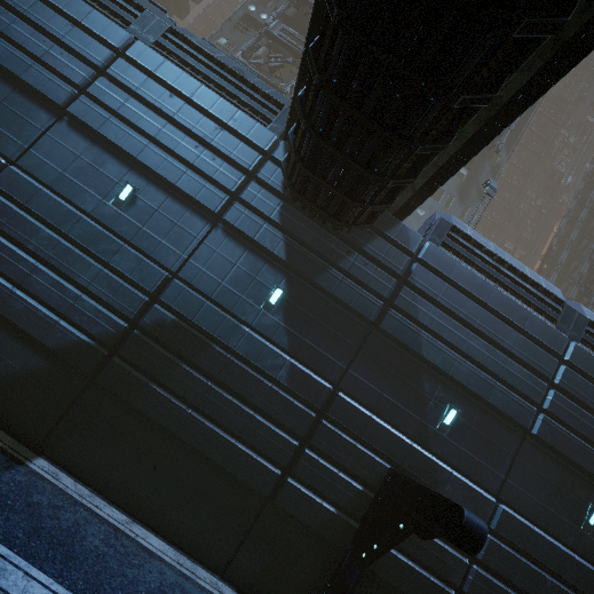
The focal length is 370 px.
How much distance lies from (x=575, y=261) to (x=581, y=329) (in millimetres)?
35518

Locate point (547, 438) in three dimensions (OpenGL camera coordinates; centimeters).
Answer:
(792, -452, -1192)

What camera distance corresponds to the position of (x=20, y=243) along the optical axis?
10.2m

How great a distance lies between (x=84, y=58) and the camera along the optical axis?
1189cm

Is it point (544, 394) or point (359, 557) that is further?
point (544, 394)

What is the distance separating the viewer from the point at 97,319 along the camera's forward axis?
10.2 m

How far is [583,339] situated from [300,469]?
11.1 metres

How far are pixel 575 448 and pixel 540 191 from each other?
213ft

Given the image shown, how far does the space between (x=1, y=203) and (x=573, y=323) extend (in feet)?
62.7

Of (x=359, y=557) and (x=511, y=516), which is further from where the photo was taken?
(x=511, y=516)

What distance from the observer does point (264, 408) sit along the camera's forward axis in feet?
34.4

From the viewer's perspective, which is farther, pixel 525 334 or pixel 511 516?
pixel 525 334

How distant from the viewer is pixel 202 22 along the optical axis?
224 feet

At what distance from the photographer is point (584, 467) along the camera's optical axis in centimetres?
1194

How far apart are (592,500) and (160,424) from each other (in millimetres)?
13632

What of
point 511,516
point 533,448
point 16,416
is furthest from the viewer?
point 533,448

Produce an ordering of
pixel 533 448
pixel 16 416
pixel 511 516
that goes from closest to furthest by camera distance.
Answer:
1. pixel 16 416
2. pixel 511 516
3. pixel 533 448

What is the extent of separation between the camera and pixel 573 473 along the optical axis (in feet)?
39.6

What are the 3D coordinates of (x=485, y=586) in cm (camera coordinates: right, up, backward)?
(539, -831, -1057)

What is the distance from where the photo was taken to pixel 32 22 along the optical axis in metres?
11.8

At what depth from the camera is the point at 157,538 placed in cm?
930

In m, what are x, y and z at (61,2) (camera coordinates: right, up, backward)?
(-7.90, 9.82, -12.11)

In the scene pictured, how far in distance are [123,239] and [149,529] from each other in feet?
27.3
